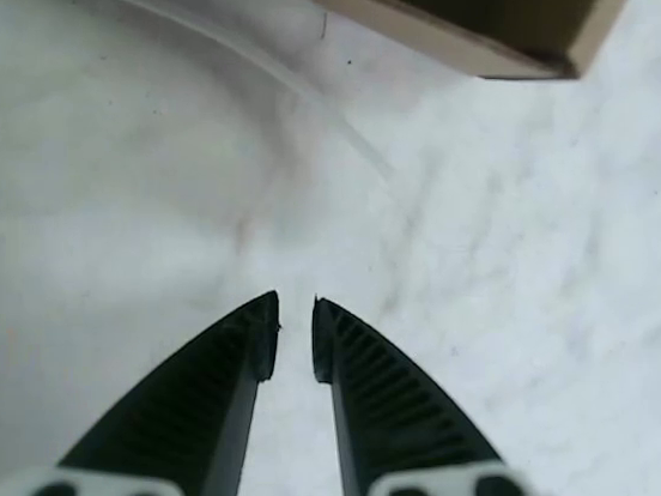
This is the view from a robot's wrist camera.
Operator: please estimate depth for the spot at pixel x=590, y=188
Robot: 14.4 cm.
Operator: Give me the range from the camera to the spot at pixel x=70, y=204.
Robot: 14.6 cm.
Operator: Between the spot at pixel x=590, y=188 and the spot at pixel x=11, y=400, what's the distance?
Robot: 17.6 cm.
